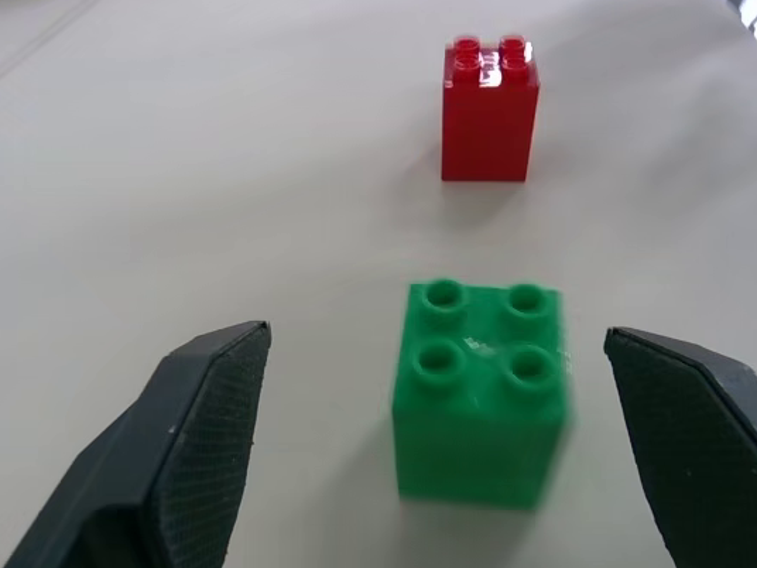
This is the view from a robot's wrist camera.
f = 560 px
Input: how long the green cube @ 483,392 is (centimetres)?
Output: 4.7
Input: How wide should I open the fingers to get around the green cube @ 483,392 (centimetres)?
Output: 3.0
Input: distance camera the green cube @ 483,392
Report lengths in centimetres.
Output: 9.9
